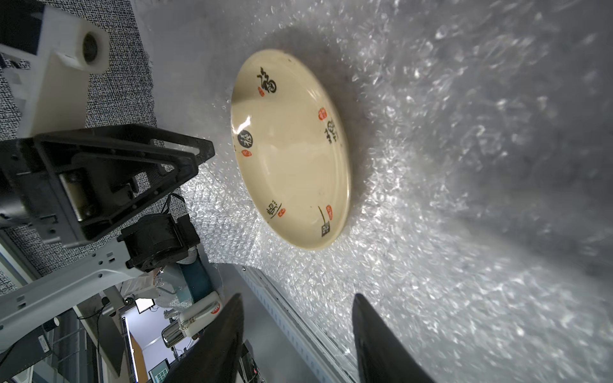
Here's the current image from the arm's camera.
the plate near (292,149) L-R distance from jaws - Left by 0.7 centimetres
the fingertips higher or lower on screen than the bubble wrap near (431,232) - Lower
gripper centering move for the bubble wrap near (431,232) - Right by 7.4 centimetres, up by 1.2 centimetres
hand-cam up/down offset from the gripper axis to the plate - Up by 3.2 centimetres
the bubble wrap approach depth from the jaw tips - 3.5 centimetres
